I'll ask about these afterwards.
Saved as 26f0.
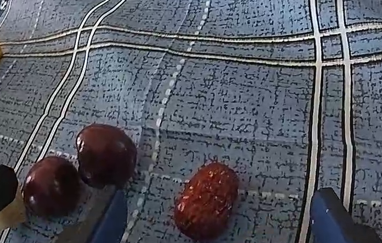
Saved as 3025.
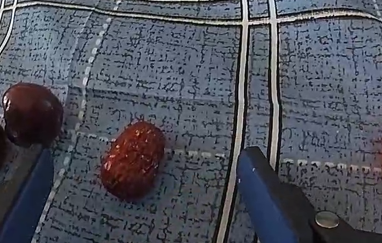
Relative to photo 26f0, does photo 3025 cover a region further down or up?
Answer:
down
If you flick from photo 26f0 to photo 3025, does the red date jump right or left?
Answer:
left
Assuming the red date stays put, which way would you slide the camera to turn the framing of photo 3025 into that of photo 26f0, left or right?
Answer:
left
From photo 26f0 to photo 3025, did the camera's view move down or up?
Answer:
down
